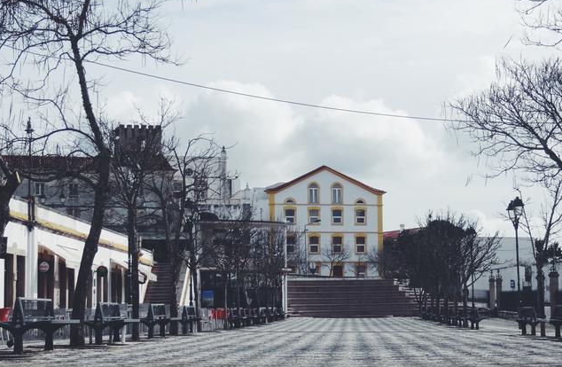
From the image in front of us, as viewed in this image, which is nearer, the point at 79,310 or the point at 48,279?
the point at 79,310

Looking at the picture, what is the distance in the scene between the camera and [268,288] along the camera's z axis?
6786 cm

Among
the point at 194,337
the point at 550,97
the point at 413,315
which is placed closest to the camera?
the point at 550,97

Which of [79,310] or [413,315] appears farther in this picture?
[413,315]

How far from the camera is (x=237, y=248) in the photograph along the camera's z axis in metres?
49.0

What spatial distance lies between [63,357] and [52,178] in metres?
3.23

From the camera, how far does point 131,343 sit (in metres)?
27.5

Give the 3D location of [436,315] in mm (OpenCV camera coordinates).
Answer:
(7887, 6674, 54179)

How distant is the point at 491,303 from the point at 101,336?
143 feet

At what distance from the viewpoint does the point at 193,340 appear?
29891mm

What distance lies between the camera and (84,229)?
53.4m

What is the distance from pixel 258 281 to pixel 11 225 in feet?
79.4

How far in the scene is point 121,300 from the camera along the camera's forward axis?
66011 mm

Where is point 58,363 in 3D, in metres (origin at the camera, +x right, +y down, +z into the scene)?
(-3.63, 2.92, 17.77)

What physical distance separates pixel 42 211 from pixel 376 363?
1193 inches

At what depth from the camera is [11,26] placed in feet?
58.4

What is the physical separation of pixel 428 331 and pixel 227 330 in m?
8.16

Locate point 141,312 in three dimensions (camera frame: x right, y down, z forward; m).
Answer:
(-4.72, 4.36, 36.73)

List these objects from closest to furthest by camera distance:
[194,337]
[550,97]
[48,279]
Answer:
[550,97], [194,337], [48,279]

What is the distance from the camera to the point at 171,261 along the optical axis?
35.0 meters

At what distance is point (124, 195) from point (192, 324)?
646 centimetres

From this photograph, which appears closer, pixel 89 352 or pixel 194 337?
pixel 89 352

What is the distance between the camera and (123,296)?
6606cm
